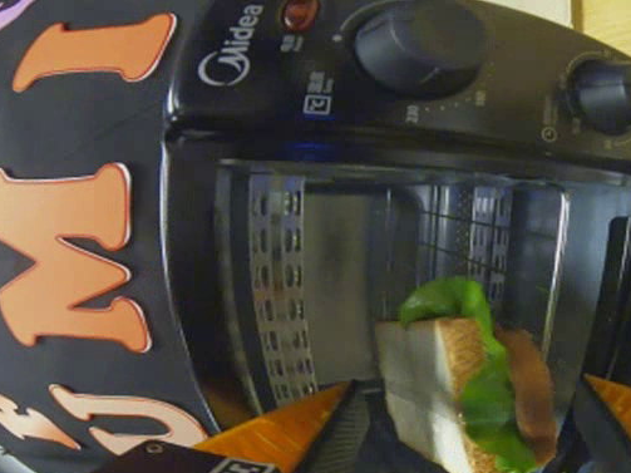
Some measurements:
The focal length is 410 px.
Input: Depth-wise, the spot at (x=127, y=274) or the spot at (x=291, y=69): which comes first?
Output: the spot at (x=291, y=69)
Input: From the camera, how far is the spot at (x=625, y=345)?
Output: 13.8 centimetres
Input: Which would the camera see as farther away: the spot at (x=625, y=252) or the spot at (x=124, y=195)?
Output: the spot at (x=124, y=195)
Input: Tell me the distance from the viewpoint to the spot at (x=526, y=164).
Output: 12.2 centimetres
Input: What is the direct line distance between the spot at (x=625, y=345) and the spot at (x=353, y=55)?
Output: 17.5 centimetres
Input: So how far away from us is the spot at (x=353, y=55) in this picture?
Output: 11.1 centimetres
